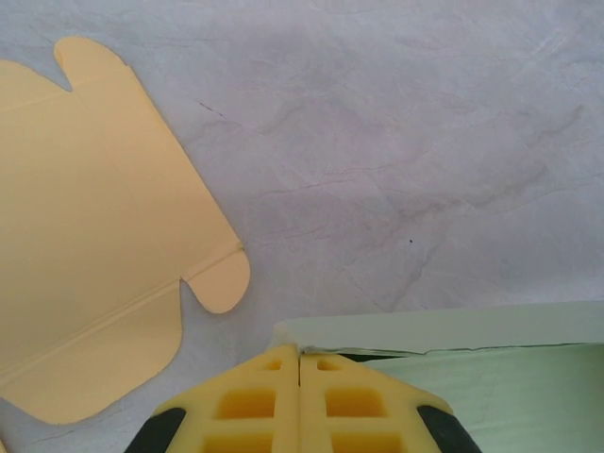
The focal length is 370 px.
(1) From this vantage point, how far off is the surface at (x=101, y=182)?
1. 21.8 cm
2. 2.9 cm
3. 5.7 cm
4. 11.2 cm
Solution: 1.
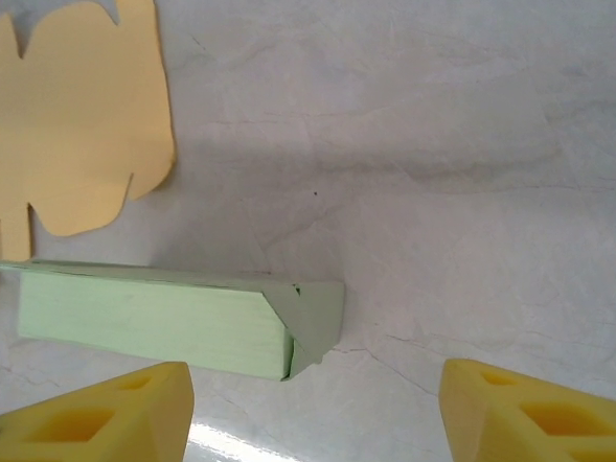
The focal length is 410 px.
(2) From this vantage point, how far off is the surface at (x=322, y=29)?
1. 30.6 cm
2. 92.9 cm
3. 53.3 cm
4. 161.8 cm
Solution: 1.
